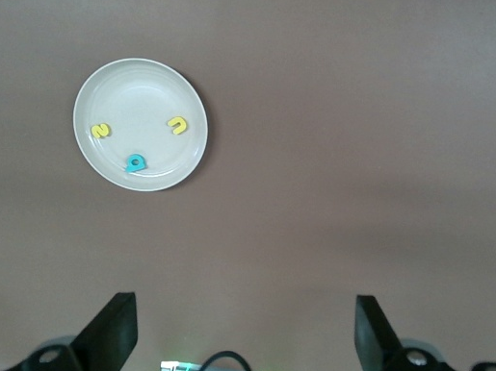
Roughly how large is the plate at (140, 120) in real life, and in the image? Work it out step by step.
Real span ~ 19.8 cm
Opposite edges: (73, 124), (206, 124)
Apparent span = 206 - 73 = 133 px
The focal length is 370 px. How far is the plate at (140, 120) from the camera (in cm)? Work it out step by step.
Depth = focal length * real span / apparent span = 370 * 19.8 / 133 = 55.1 cm
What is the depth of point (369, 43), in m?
0.543
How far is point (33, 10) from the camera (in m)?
0.530
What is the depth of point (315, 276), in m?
0.641
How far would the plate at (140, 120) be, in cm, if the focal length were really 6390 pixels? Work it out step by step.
Depth = focal length * real span / apparent span = 6390 * 19.8 / 133 = 951.3 cm
